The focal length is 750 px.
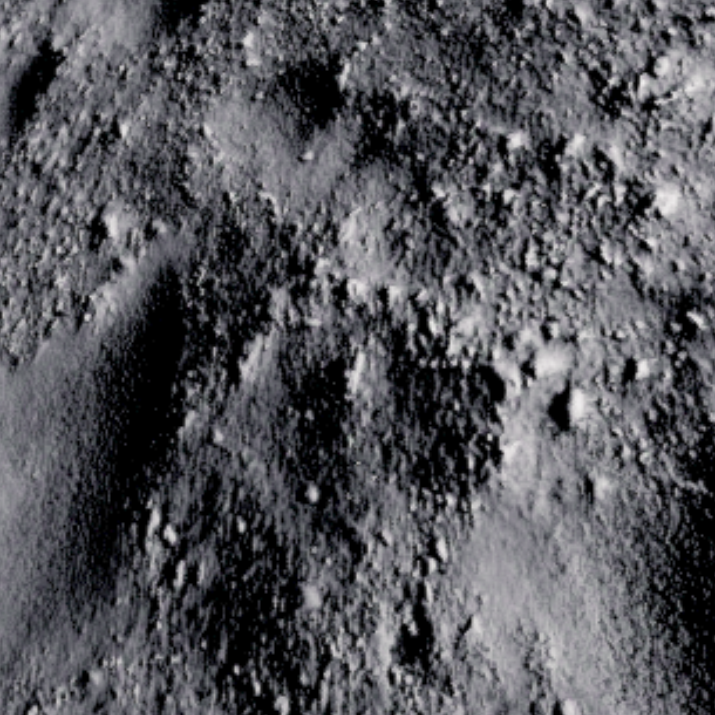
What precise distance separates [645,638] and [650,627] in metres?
0.03

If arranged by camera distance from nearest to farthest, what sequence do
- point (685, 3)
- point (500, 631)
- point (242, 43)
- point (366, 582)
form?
point (500, 631) → point (366, 582) → point (685, 3) → point (242, 43)

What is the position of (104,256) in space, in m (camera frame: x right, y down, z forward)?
(-1.08, -0.44, 3.14)

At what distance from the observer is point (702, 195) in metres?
2.08

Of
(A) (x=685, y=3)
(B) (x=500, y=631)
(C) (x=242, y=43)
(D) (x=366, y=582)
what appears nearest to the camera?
(B) (x=500, y=631)

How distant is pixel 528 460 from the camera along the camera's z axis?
2.01 metres

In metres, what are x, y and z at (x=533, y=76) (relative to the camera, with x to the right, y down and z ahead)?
(0.60, -0.97, 2.51)

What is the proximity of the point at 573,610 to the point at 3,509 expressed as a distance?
2.06 metres

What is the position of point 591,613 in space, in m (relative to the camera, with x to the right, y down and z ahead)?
(0.54, 0.58, 1.80)

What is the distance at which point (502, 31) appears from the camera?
265cm

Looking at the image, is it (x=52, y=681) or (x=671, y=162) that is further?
(x=52, y=681)

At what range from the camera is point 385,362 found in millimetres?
2316

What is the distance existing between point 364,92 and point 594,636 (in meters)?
2.04

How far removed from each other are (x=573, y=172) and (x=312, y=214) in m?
0.93

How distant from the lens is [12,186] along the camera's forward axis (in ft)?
12.2

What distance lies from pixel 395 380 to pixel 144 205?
154 centimetres

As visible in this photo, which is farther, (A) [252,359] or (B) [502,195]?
(A) [252,359]

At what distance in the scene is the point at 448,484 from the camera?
6.81ft

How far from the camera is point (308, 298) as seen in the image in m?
2.55

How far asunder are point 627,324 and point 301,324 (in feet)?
3.41

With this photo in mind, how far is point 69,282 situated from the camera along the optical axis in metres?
3.18

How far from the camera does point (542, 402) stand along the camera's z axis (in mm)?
2050

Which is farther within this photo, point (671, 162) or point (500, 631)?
point (671, 162)
